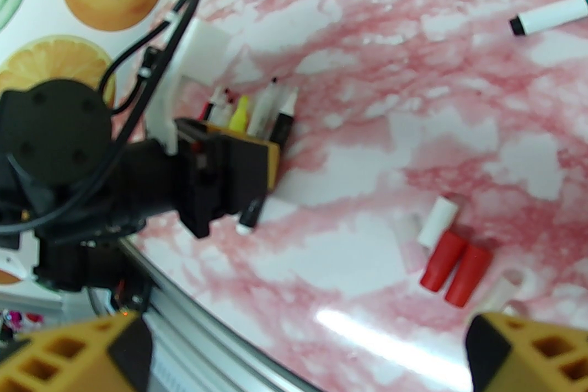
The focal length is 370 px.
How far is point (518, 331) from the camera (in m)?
0.072
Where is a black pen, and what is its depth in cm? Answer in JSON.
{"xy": [280, 133], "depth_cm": 32.1}
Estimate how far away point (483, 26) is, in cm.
23.7
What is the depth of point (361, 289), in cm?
24.9
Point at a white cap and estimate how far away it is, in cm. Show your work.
Position in the image: (444, 210)
Endpoints: (425, 247), (449, 200)
Apparent size = √((449 - 425)² + (247 - 200)²) = 53 px
True size ≈ 3.2 cm
Depth = focal length · true size / apparent size = 370 · 3.2 / 53 = 22.3 cm
